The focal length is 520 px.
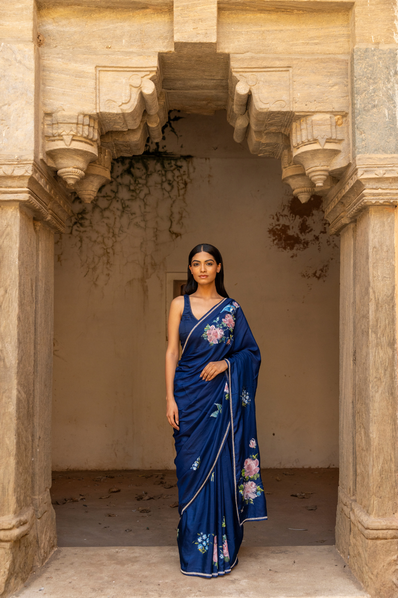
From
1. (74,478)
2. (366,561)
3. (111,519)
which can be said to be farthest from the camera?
(74,478)

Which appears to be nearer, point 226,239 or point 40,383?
point 40,383

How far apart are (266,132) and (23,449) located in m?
2.37

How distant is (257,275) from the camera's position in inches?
225

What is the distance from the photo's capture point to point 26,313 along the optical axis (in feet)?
9.66

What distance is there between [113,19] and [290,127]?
3.94ft

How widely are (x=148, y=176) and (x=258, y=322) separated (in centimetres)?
200

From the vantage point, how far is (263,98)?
2969 mm

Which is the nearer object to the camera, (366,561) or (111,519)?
(366,561)

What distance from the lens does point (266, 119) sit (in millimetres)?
3084

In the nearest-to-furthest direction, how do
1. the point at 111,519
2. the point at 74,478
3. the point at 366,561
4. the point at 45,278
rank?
the point at 366,561 < the point at 45,278 < the point at 111,519 < the point at 74,478

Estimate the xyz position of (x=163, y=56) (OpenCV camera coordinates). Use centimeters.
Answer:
(-21, -142, 305)

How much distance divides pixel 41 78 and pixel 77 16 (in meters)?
0.43

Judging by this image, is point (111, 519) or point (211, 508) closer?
point (211, 508)

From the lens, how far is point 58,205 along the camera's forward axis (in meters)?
3.30

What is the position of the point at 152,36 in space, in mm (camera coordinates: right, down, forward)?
(-269, -1505, 2990)

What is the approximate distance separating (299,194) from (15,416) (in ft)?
7.36

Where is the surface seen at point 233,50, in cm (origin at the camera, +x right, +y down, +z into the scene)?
(20, -143, 300)

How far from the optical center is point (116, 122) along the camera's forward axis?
121 inches

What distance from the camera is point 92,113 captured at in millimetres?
2947

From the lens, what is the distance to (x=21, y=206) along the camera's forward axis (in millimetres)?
2865

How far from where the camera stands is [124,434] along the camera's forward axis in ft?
18.4

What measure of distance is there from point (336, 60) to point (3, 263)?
2206 mm
